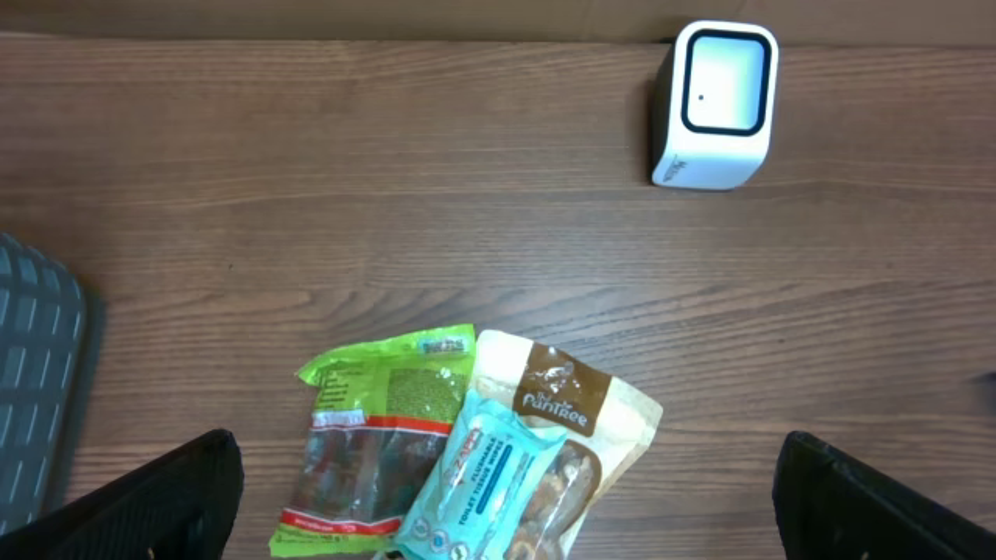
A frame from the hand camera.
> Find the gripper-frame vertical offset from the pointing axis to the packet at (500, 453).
0.194 m down
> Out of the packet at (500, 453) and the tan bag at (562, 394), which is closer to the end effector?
the packet
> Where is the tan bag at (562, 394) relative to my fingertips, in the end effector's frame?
0.050 m to the right, then 0.191 m down, then 0.258 m forward
